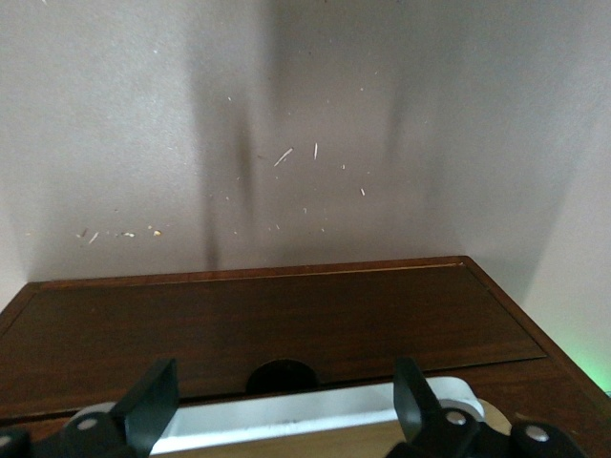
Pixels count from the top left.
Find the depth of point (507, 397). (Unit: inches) It's 7.6 inches away.
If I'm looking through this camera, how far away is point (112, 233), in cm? It's roughly 25.6 centimetres from the lens.
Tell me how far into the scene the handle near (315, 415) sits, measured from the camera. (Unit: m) It's 0.148 metres away.
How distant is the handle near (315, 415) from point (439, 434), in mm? The distance is about 61 millimetres.
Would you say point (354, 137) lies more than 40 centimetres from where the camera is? nope
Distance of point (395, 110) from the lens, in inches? Estimated at 9.7 inches.
